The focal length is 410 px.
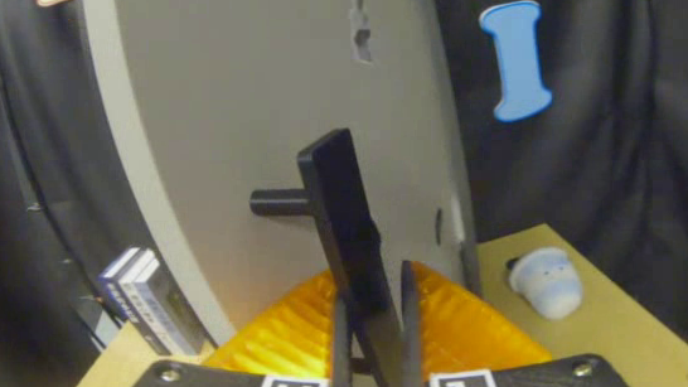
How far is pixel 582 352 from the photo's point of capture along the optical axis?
56.9 centimetres

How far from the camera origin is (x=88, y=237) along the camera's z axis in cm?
87.3

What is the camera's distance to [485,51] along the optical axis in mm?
794

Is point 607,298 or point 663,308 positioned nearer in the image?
point 607,298

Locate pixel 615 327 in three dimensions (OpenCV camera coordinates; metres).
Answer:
(0.457, 0.305, 0.584)

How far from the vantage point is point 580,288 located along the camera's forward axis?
654mm

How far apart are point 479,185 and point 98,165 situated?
867mm

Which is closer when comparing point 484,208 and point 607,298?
point 607,298

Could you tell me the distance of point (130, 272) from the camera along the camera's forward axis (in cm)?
72.7

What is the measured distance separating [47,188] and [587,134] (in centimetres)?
128.6

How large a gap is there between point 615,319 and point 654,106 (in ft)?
2.100

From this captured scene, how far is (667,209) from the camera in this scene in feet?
2.984

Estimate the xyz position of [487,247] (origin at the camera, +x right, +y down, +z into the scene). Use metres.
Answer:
(0.341, 0.163, 0.965)

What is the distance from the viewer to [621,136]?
871 millimetres

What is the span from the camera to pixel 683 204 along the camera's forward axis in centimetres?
84.6

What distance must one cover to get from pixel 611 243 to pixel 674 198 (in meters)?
0.242

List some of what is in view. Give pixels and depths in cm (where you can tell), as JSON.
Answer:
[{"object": "light wooden counter", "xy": [623, 329], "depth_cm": 57.1}, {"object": "long black bar handle", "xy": [352, 240]}, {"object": "short dark stub", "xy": [276, 203]}, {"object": "ridged yellow-orange mat", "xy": [295, 329]}]
